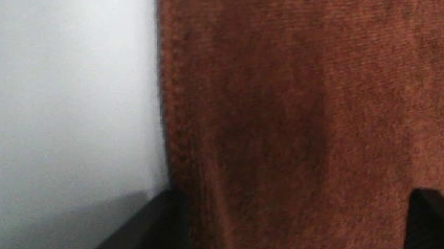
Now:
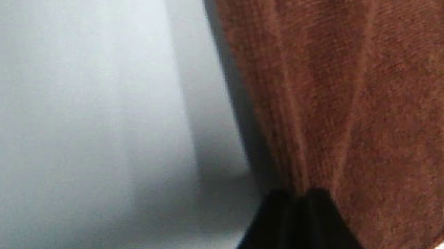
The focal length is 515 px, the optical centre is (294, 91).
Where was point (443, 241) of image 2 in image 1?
out of view
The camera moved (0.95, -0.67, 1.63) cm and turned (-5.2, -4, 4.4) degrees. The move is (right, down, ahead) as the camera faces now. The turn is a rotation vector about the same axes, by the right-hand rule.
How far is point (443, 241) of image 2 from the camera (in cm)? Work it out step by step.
In image 1: out of view, so can't triangulate
Depth ≈ 17.6 cm
